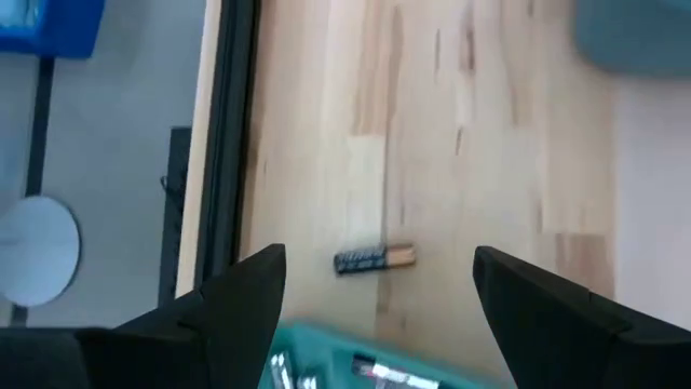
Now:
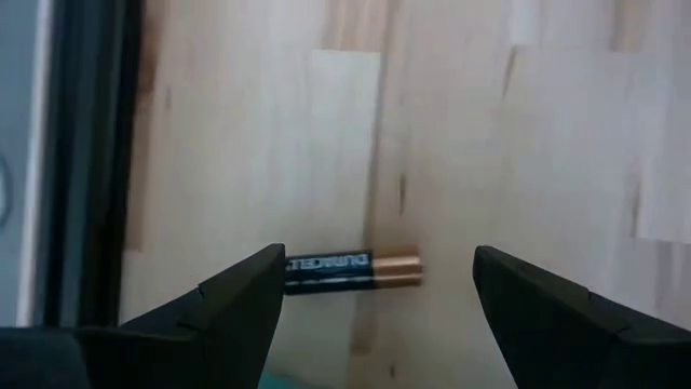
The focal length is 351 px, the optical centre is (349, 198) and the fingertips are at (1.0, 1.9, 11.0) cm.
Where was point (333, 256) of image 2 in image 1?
[363, 251]
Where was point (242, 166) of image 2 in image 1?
[307, 204]
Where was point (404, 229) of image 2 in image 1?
[405, 233]
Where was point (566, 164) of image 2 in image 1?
[496, 190]
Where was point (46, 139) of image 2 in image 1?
[205, 183]
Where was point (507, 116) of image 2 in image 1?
[459, 165]
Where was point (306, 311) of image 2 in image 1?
[348, 287]
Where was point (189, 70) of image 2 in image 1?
[276, 151]
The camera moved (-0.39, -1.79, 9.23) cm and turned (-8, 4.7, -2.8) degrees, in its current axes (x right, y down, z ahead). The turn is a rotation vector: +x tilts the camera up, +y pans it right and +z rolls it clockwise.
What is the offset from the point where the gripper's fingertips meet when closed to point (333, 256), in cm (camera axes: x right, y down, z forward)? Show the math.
Same point in image 1: (363, 251)
Lens distortion: small
Without the rotation = (363, 251) rotated by (8, -4.7, 2.8) degrees = (333, 202)
Shift in y = 202 - 256 = -54 px
Pixels from centre = 202 - 198 = 4 px
Depth = (focal length × move down - pixels from centre × move ahead) / shift = (351 × (-1.79) - 4 × 9.23) / (-54) = (-628.29 - 36.92) / (-54) = -665.21 / (-54) = 12.3 cm
Right of the camera = (x - centre x) × depth / focal length = (333 - 349) × 12.3 / 351 = -0.6 cm
Down from the camera = (y - centre y) × depth / focal length = (256 - 198) × 12.3 / 351 = 2.0 cm
From the fingertips = (right, down, depth) - fingertips = (-0.6, 2.0, 12.3) - (1.0, 1.9, 11.0) = (-1.6, 0.1, 1.3) cm
Would the fingertips close on that exact spot? maybe
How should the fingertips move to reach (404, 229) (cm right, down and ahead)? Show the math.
Same point in image 1: (405, 233)
Lens distortion: small
Without the rotation = (405, 233) rotated by (8, -4.7, 2.8) degrees = (375, 186)
Shift in y = 186 - 229 = -43 px
Pixels from centre = 186 - 198 = -12 px
Depth = (focal length × move down - pixels from centre × move ahead) / shift = (351 × (-1.79) - (-12) × 9.23) / (-43) = (-628.29 - (-110.76)) / (-43) = -517.53 / (-43) = 12.0 cm
Right of the camera = (x - centre x) × depth / focal length = (404 - 349) × 12.0 / 351 = 1.9 cm
Down from the camera = (y - centre y) × depth / focal length = (229 - 198) × 12.0 / 351 = 1.1 cm
From the fingertips = (right, down, depth) - fingertips = (1.9, 1.1, 12.0) - (1.0, 1.9, 11.0) = (0.9, -0.8, 1.0) cm
Would the fingertips close on that exact spot? maybe
